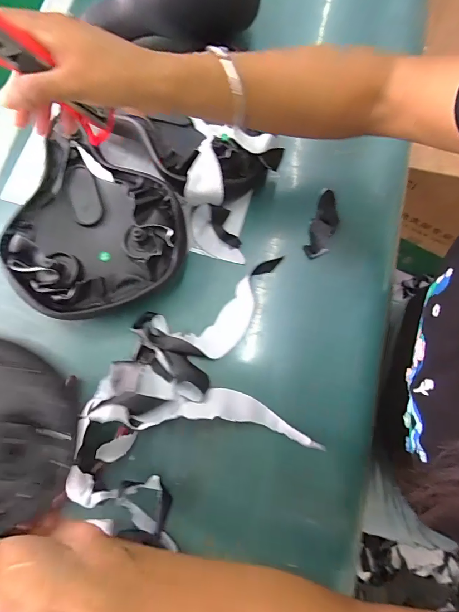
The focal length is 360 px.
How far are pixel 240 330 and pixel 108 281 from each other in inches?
5.93

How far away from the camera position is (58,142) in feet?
1.303

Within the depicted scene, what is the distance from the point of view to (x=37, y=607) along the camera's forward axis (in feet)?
0.710

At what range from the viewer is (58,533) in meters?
0.260

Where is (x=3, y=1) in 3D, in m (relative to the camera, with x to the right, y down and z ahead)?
(-0.389, -0.524, 0.616)

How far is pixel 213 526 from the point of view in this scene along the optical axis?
35.8cm

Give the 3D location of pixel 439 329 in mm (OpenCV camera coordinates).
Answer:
(150, 17, 255)

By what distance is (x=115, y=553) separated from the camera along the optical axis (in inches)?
9.75

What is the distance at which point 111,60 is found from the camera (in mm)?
257

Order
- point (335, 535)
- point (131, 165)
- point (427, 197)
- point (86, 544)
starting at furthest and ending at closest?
point (427, 197) > point (131, 165) > point (335, 535) > point (86, 544)

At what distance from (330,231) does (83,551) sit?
0.375 m

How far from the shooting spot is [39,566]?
226 mm

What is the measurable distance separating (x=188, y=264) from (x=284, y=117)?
0.609 feet

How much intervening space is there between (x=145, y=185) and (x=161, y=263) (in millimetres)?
85

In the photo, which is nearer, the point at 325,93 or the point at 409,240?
the point at 325,93

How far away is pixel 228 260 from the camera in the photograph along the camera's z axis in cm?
42.0

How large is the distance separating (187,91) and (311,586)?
0.405 metres

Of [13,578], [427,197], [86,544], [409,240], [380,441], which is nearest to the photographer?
[13,578]

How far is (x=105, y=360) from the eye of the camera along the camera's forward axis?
0.406m

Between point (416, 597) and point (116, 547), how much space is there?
2.277 feet

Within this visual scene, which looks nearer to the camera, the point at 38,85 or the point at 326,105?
the point at 38,85

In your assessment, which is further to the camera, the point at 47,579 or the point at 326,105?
the point at 326,105

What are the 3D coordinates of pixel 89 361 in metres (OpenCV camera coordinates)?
(-0.158, 0.062, 0.403)
